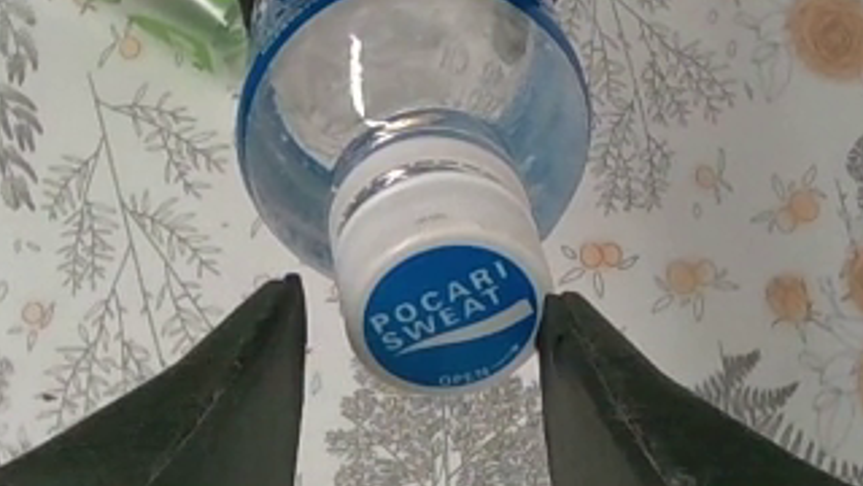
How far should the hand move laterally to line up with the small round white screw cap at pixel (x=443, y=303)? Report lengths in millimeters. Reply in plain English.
Just about 3 mm right.

